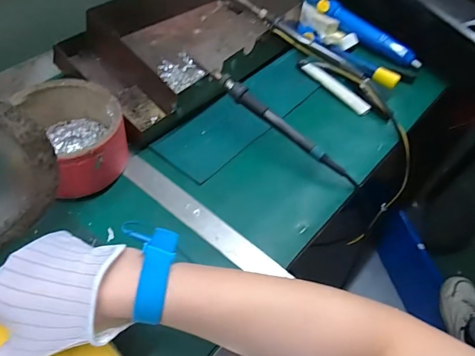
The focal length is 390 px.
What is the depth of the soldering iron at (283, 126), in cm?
46.5
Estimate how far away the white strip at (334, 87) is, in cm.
56.3
